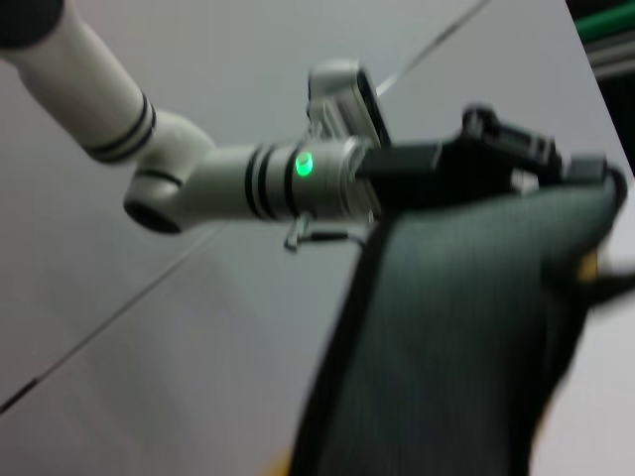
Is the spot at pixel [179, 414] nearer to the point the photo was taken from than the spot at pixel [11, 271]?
no
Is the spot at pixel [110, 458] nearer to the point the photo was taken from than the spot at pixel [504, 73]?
yes
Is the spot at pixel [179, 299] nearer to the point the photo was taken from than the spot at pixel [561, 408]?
yes
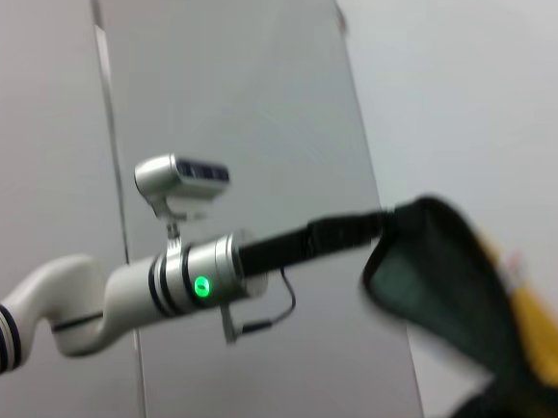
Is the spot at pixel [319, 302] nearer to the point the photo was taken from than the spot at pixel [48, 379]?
no
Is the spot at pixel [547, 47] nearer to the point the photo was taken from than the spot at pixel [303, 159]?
yes
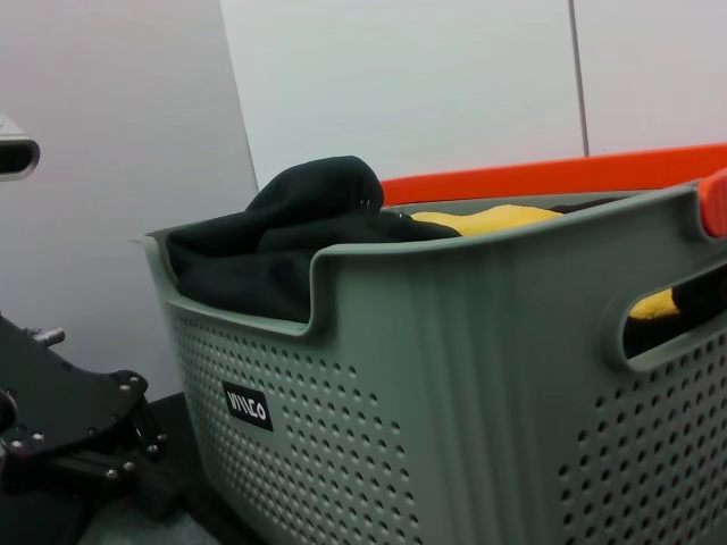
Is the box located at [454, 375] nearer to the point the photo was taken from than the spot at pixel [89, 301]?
yes
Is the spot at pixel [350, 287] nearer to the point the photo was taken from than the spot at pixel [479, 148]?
yes
